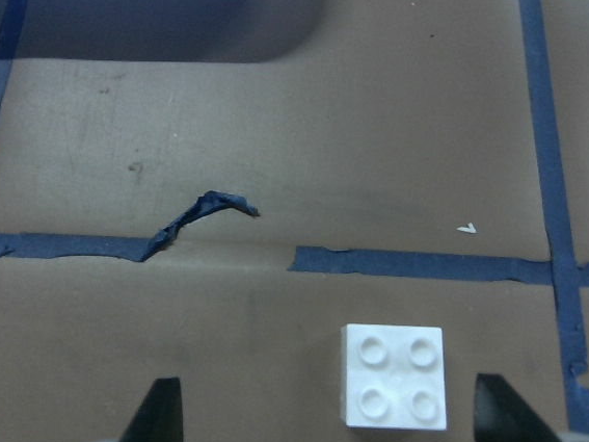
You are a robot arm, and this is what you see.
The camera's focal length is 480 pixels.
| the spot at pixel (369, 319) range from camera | 18.2 cm |
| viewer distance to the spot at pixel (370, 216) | 19.3 cm |
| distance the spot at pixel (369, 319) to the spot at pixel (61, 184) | 13.5 cm |
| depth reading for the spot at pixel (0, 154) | 20.1 cm |
